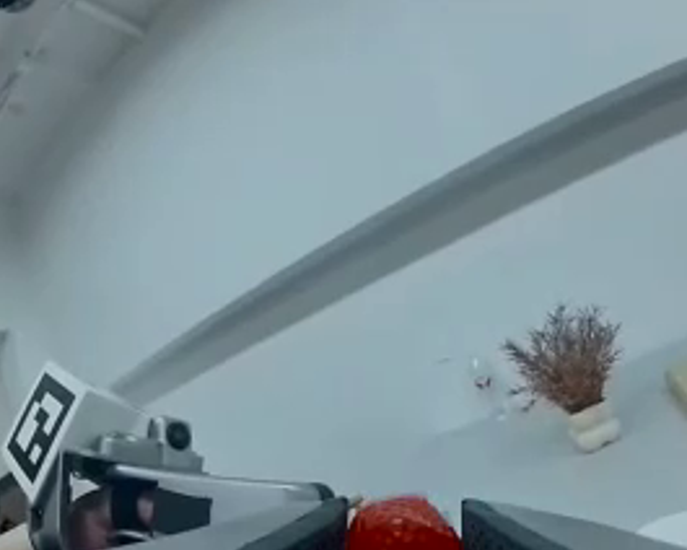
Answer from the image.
[INFO] pixel (50, 258) distance from lens (metres): 2.21
[INFO] estimated depth of pixel (675, 42) (metres): 0.78
[INFO] distance pixel (281, 390) to pixel (436, 315) (metres): 0.71
[INFO] point-to-point distance pixel (558, 548)–pixel (659, 66) (metres): 1.27
[INFO] pixel (281, 390)-pixel (558, 548) closer to camera: pixel (558, 548)
[INFO] camera-to-pixel (296, 133) distance (metres): 1.33
